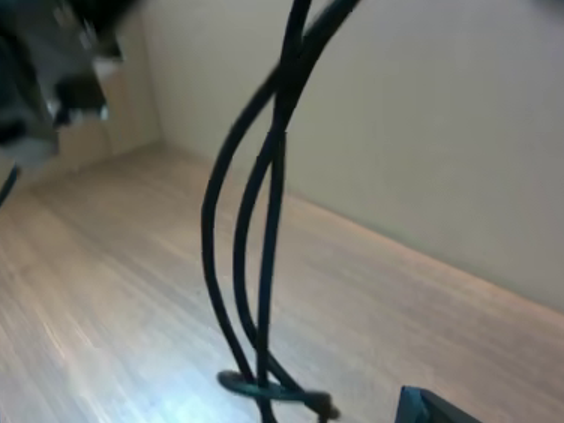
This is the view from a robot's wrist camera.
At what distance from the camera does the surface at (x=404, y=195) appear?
approximately 56.2 centimetres
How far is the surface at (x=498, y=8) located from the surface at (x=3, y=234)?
approximately 64.8 centimetres
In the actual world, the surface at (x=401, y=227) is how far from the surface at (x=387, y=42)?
approximately 20.1 centimetres
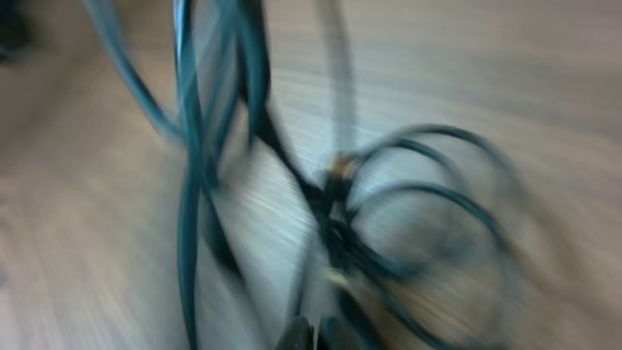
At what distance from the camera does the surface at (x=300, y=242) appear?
approximately 31.1 centimetres
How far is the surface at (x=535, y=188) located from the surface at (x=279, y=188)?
approximately 19.5 centimetres
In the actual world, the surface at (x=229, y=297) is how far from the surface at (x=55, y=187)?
approximately 36.9 centimetres
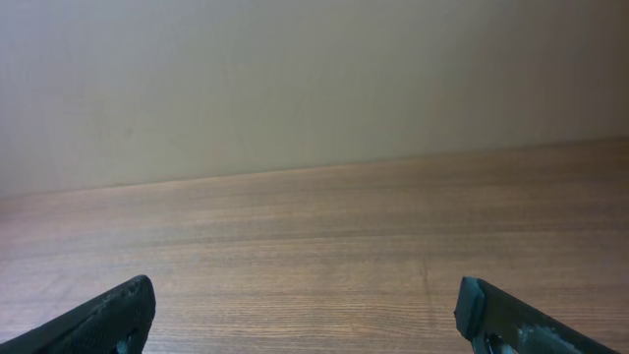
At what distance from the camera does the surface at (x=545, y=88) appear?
approximately 53.7 centimetres
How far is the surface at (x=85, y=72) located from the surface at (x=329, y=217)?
approximately 54.3 centimetres
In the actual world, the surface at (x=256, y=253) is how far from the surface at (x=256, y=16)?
approximately 38.6 centimetres
